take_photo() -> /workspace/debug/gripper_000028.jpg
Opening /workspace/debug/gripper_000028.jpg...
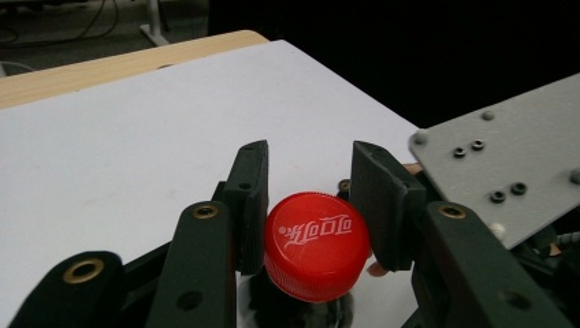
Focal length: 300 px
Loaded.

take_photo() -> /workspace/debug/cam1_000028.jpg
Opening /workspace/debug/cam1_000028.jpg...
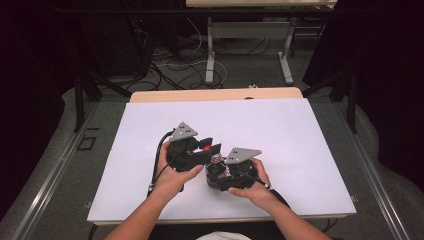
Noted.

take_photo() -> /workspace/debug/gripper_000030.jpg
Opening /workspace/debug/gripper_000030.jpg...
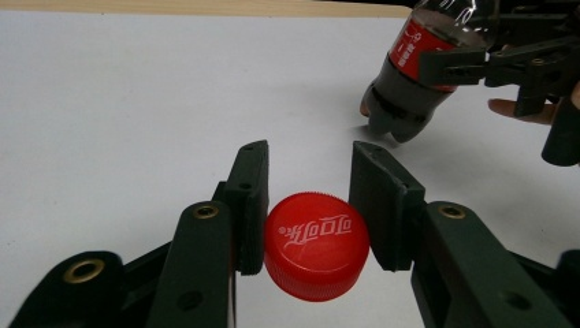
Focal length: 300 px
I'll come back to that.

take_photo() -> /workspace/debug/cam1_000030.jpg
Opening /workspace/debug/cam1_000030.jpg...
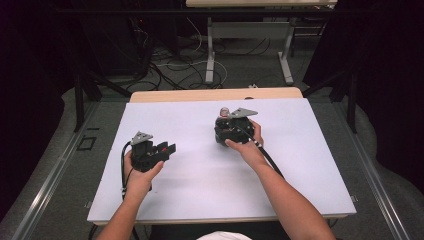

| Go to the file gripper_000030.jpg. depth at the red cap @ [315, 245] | 0.084 metres |
